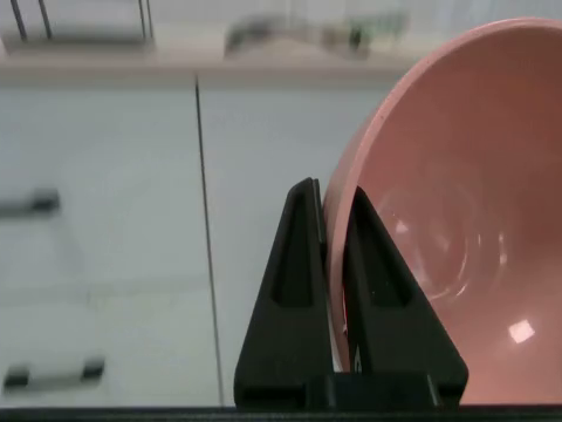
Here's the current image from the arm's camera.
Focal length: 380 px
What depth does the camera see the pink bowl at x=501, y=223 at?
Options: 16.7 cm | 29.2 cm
16.7 cm
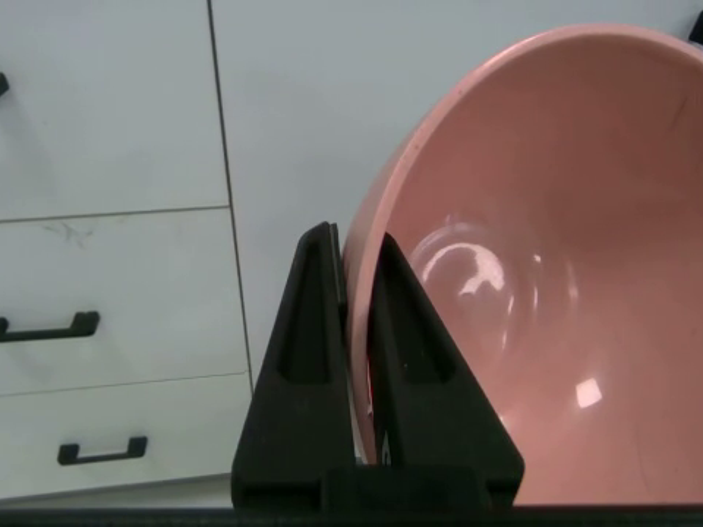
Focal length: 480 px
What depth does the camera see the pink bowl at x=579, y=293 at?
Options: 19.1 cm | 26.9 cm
19.1 cm
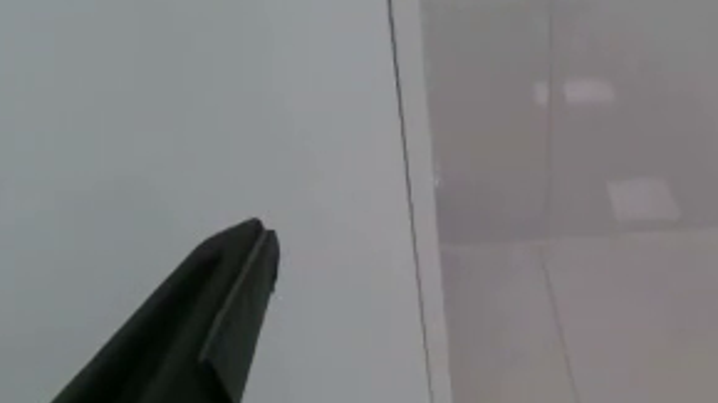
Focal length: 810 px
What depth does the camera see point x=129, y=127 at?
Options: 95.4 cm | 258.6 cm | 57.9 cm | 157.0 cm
57.9 cm
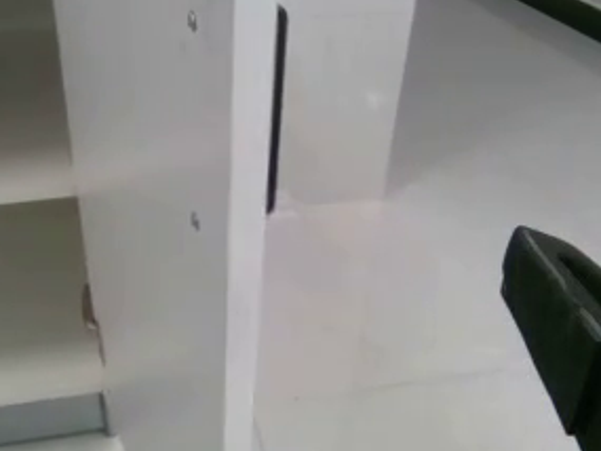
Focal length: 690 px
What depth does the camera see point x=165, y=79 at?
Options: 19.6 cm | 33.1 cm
33.1 cm
